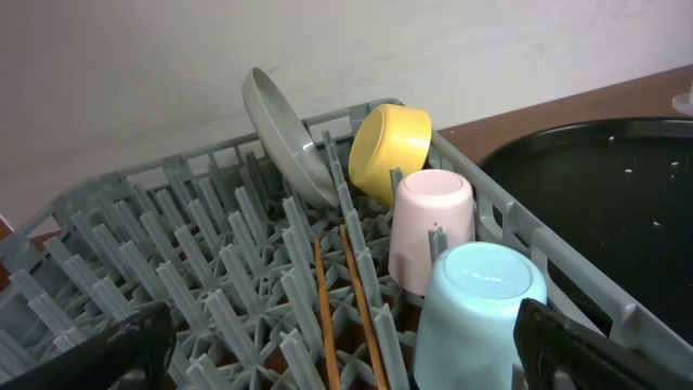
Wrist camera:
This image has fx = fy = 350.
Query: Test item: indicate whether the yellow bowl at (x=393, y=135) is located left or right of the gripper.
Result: Right
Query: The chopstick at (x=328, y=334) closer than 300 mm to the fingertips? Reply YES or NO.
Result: YES
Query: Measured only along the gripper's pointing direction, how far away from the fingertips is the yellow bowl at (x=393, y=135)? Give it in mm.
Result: ~274 mm
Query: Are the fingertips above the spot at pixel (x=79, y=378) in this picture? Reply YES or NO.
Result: YES
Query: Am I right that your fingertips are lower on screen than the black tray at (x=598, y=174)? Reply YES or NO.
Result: YES
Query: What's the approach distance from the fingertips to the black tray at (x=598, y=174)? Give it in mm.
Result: ~304 mm
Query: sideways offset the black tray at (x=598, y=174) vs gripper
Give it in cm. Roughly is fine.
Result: 29 cm to the right
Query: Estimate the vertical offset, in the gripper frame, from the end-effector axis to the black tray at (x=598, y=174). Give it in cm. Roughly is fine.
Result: 8 cm down
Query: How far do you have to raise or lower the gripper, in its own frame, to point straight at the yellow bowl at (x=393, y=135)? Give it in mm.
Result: 30 mm down
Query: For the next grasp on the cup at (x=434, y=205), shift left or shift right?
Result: Right
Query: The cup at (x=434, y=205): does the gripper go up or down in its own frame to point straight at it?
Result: Down
